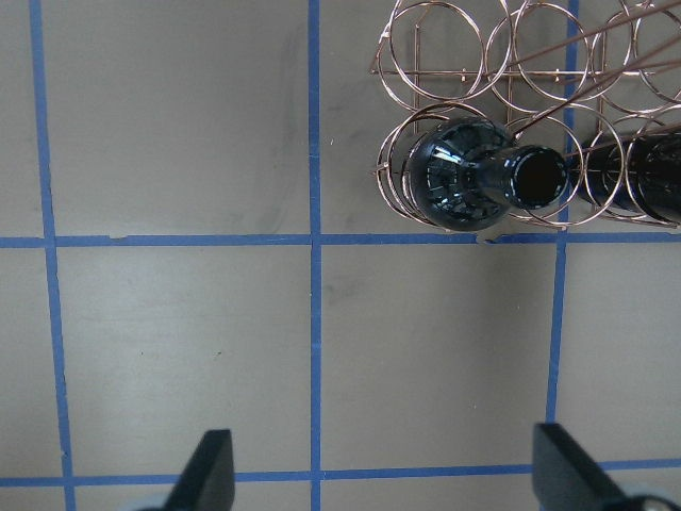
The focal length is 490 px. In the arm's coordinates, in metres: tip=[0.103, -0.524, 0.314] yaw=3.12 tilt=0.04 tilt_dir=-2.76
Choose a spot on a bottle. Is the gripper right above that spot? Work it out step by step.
Bottle: at (466, 170)
Spot straight below the gripper: (344, 291)
Offset right in the image: about 0.065 m
Offset up in the image: about 0.096 m
Image right, in the arm's axes = (cos(yaw), sin(yaw)) = (cos(3.12), sin(3.12)) = (-1.000, 0.022)
Image up, in the arm's axes = (-sin(yaw), cos(yaw)) = (-0.022, -1.000)
Move = offset right * image right + offset up * image up = 0.065 * (-1.000, 0.022) + 0.096 * (-0.022, -1.000) = (-0.067, -0.095) m
New position = tip + move = (0.103, -0.524) + (-0.067, -0.095) = (0.036, -0.619) m
Length of the move = sqrt((-0.067)^2 + (-0.095)^2) = 0.116 m
Lined up (within 0.02 m)? 0.116 >= 0.02, so no
